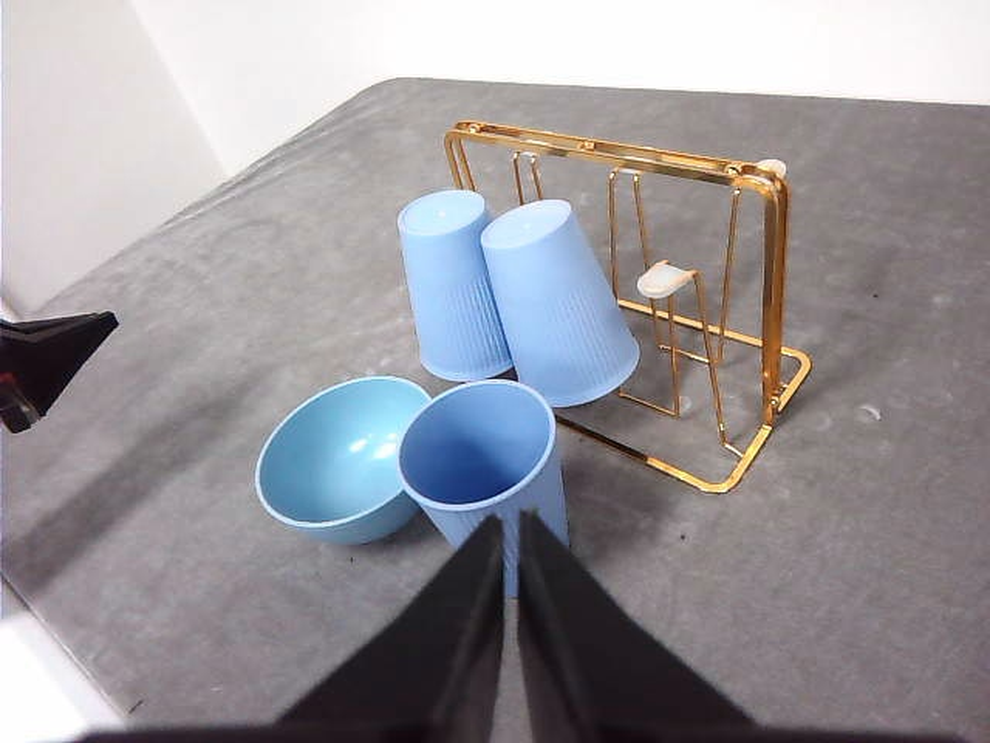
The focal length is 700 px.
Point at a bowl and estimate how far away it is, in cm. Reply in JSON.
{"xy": [328, 480], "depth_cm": 48.0}
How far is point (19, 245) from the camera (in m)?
1.335
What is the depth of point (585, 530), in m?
0.416
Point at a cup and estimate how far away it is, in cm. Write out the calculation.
Location: (480, 457)
Opposite edges: (430, 404), (567, 541)
Size in the image = √((567 − 430)² + (541 − 404)²) = 194 px
Actual size ≈ 10.3 cm
Depth = focal length × actual size ÷ size in the image = 700 × 10.3 ÷ 194 = 37.2 cm
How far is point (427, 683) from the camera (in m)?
0.073
